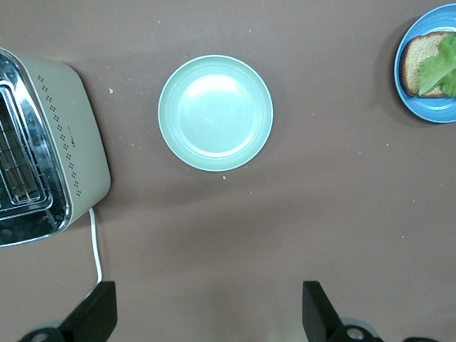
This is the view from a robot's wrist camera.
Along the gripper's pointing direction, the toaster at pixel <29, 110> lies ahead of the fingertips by 0.23 m.
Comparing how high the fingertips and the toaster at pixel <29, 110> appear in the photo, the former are lower.
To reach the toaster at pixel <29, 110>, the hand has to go left.
